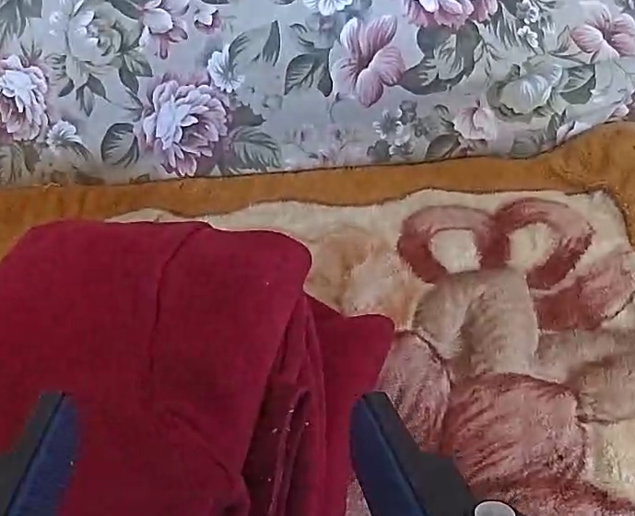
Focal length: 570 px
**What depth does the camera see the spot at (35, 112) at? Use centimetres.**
about 43.4 cm

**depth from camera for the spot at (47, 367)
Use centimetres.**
about 21.1 cm

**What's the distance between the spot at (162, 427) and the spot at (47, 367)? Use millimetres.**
about 64 mm

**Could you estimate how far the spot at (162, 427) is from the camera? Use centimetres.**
about 18.5 cm

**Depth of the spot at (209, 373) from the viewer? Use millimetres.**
about 205 mm

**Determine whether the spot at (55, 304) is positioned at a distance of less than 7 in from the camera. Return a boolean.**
false

